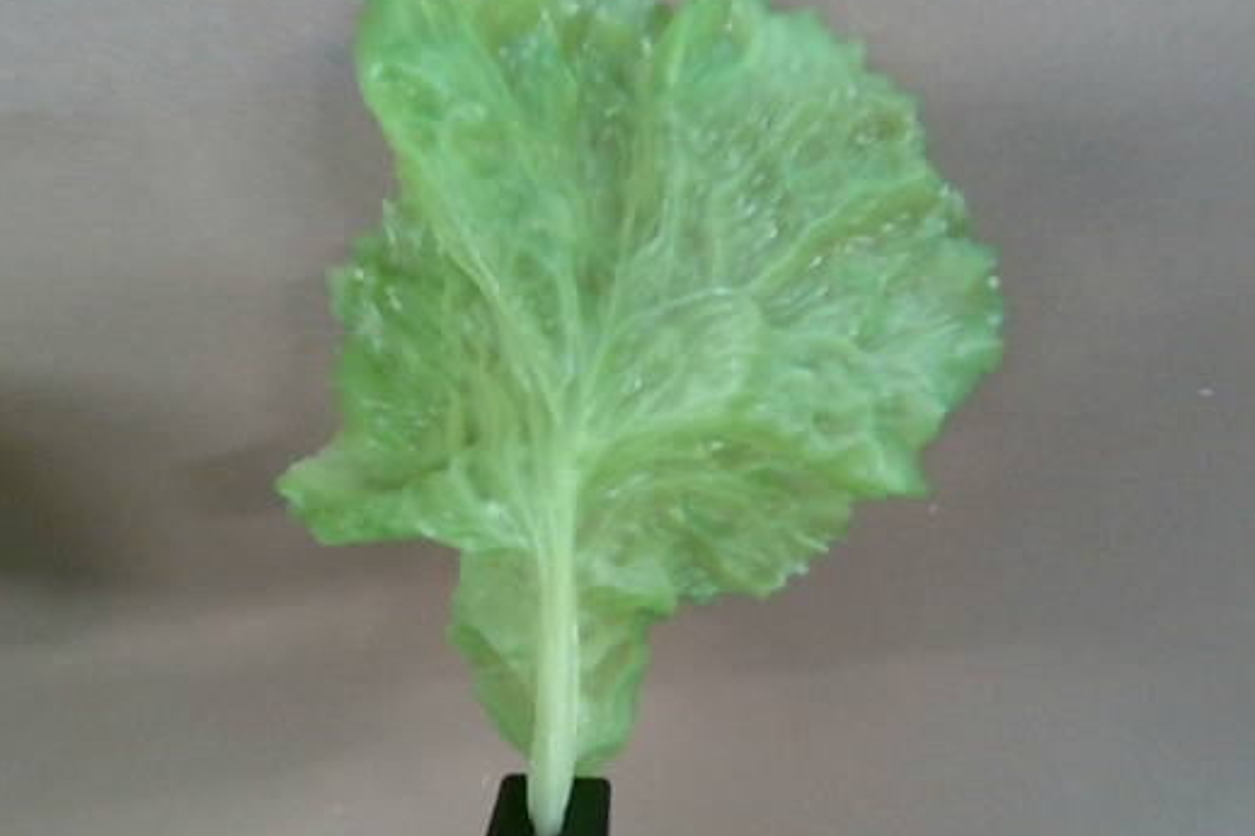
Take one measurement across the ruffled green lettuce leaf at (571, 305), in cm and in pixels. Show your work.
True size ≈ 14.0 cm
Opposite edges: (319, 541), (852, 43)
Size in the image = √((852 - 319)² + (541 - 43)²) = 729 px
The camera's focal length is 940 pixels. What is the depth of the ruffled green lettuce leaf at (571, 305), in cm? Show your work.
Distance = focal length · true size / size in the image = 940 · 14.0 / 729 = 18.1 cm
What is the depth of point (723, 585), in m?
0.192
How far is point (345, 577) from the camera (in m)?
0.213
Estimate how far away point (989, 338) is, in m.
0.183
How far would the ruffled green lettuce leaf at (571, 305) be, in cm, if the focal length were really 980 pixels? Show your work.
Distance = focal length · true size / size in the image = 980 · 14.0 / 729 = 18.8 cm
